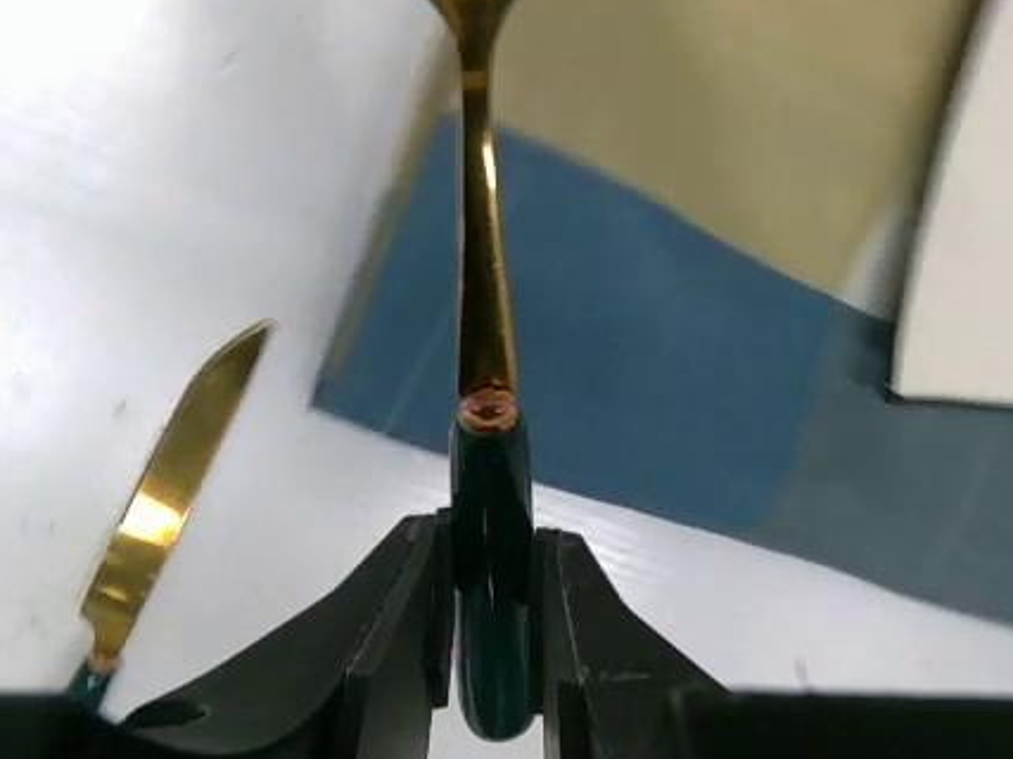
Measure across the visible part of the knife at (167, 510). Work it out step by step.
Actual size ≈ 1.6 cm
Opposite edges: (133, 494), (187, 520)
Size in the image = √((187 − 133)² + (520 − 494)²) = 60 px
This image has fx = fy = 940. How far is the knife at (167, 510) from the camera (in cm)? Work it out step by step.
Depth = focal length × actual size / size in the image = 940 × 1.6 / 60 = 25.1 cm
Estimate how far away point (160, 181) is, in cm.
23.1
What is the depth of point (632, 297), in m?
0.27
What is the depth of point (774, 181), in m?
0.27
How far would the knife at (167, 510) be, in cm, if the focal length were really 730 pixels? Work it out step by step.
Depth = focal length × actual size / size in the image = 730 × 1.6 / 60 = 19.5 cm
